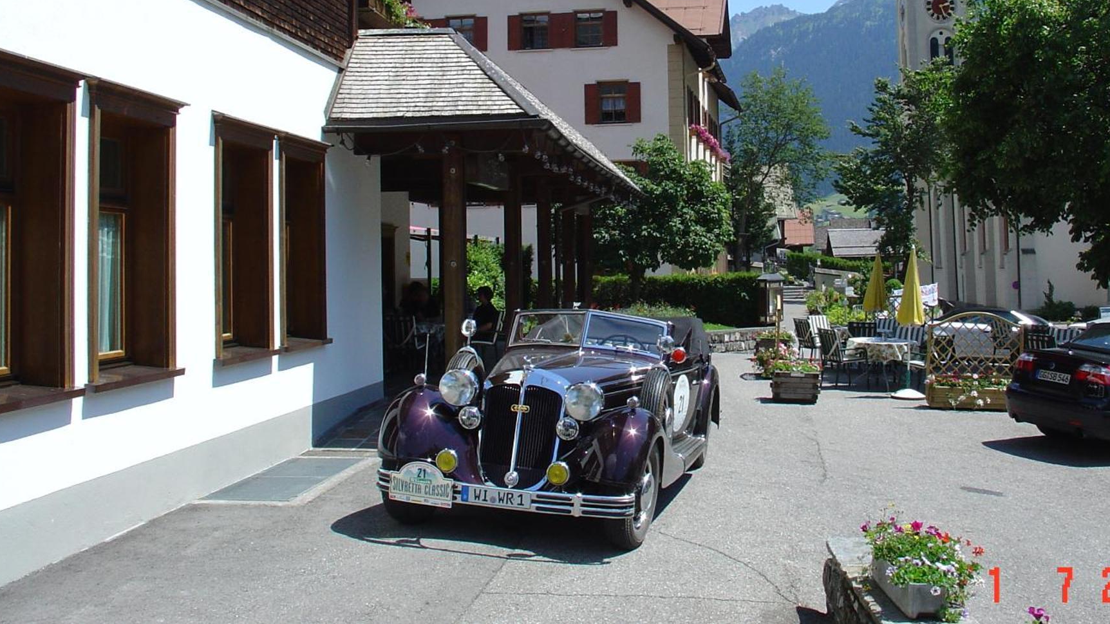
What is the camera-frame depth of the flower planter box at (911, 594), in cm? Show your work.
Edges: (869, 568), (943, 604)
Physical size across the view ~ 36.0 cm
Size in the image = sqrt((943 - 869)**2 + (604 - 568)**2) = 82 px
Focal length ~ 1100 px
Distance = focal length * physical size / size in the image = 1100 * 36.0 / 82 = 482.9 cm
